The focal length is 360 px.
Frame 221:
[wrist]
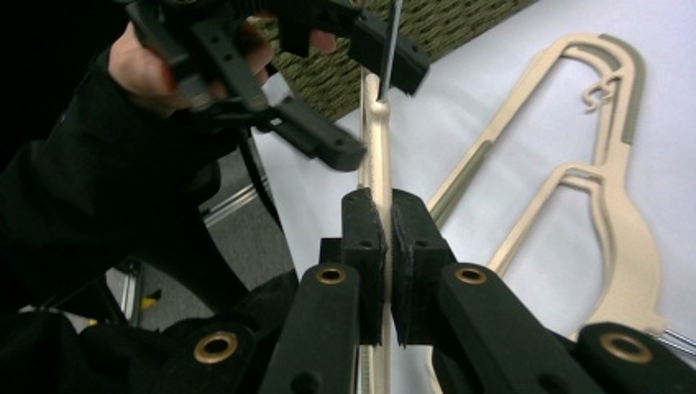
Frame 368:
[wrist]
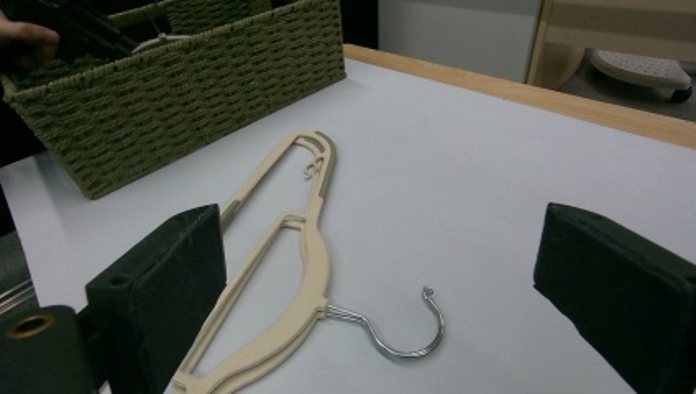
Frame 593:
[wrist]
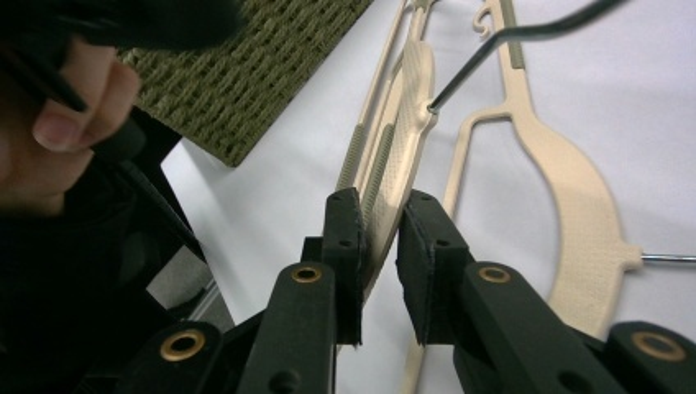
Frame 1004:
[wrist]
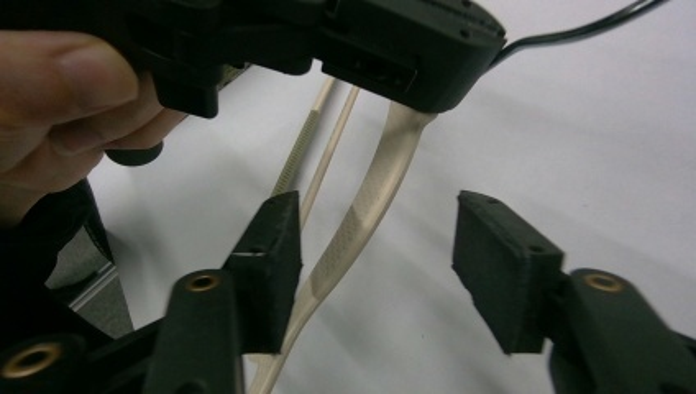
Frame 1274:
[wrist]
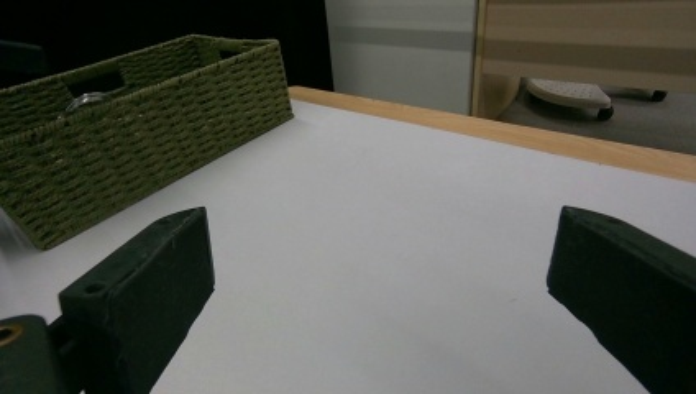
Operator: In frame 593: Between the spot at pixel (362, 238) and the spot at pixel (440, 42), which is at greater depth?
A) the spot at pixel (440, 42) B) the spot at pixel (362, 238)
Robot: A
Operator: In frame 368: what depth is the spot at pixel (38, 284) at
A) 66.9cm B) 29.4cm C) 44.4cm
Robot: B
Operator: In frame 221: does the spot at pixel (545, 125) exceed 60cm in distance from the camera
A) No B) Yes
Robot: A
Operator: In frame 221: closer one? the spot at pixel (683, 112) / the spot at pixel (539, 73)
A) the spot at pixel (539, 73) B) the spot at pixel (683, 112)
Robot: B
